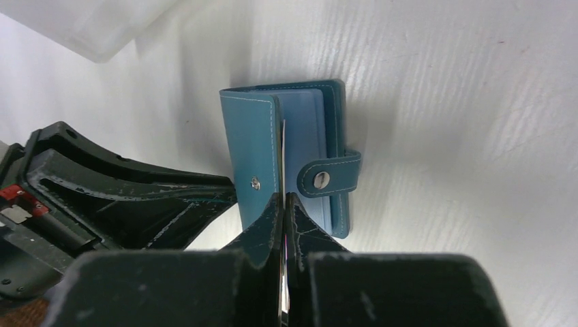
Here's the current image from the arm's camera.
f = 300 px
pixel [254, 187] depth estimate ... 17 cm
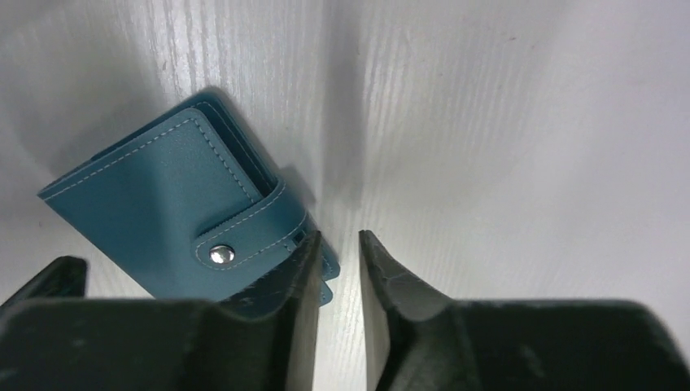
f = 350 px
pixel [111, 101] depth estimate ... 13 cm
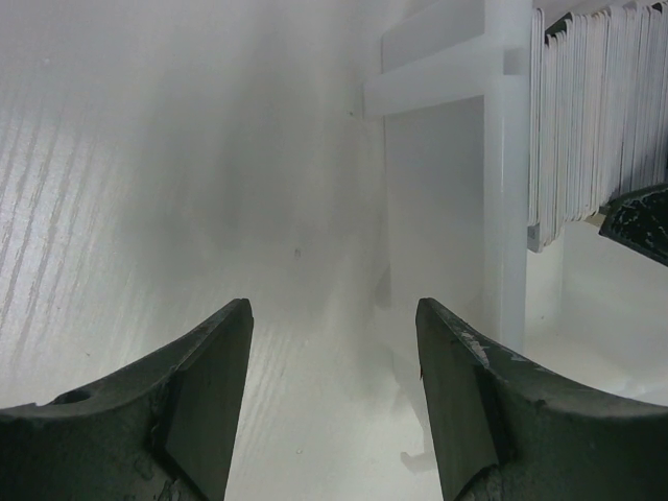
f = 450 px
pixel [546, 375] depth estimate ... 8 cm
